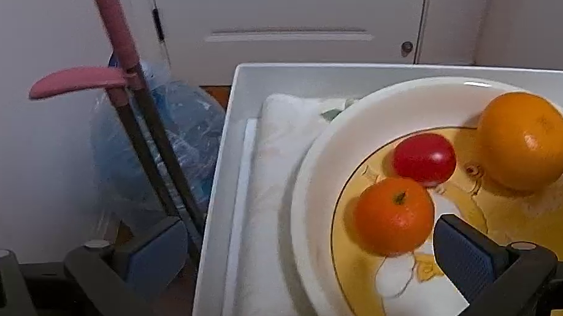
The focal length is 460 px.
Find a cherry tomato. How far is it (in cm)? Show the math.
Pixel: (424, 158)
Opposite edges: (397, 145), (453, 170)
Size in the image = √((453 - 397)² + (170 - 145)²) = 61 px
Physical size ≈ 3.4 cm
Distance = focal length × physical size / size in the image = 460 × 3.4 / 61 = 25.6 cm
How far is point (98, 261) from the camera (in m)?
0.089
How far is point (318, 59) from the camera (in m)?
1.360
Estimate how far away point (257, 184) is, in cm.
24.6
